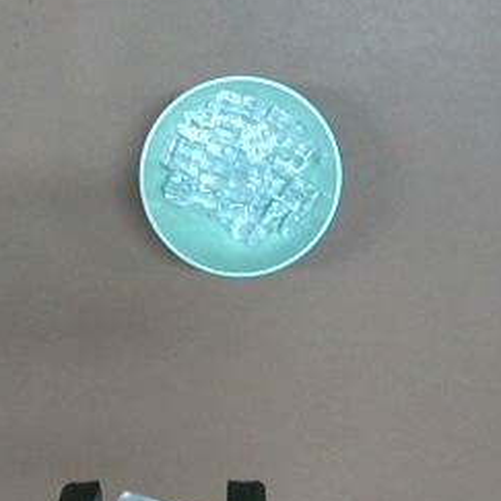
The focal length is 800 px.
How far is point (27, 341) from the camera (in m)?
0.613
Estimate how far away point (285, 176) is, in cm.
55.6
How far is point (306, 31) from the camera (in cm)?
56.3
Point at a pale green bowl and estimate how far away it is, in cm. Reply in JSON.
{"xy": [194, 236], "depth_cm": 56.1}
